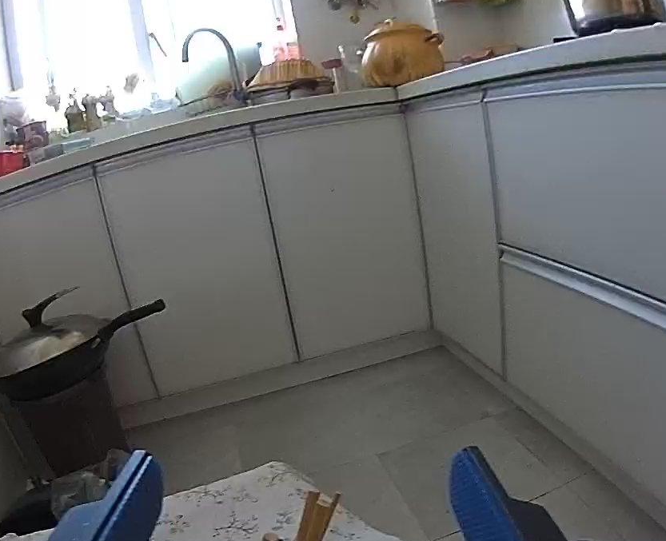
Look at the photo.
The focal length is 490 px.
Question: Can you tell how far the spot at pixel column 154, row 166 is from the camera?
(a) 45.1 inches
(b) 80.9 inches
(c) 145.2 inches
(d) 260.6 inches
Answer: a

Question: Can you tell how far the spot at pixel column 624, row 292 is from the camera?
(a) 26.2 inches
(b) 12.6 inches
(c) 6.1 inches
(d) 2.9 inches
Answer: a

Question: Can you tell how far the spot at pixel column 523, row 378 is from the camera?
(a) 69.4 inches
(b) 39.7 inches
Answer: b

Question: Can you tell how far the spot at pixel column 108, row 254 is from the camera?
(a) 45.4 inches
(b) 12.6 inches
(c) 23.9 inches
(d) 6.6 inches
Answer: a

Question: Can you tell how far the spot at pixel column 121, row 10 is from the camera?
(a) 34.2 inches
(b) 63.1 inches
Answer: b

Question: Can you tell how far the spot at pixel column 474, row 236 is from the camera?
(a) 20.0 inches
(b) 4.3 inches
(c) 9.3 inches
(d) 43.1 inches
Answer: d

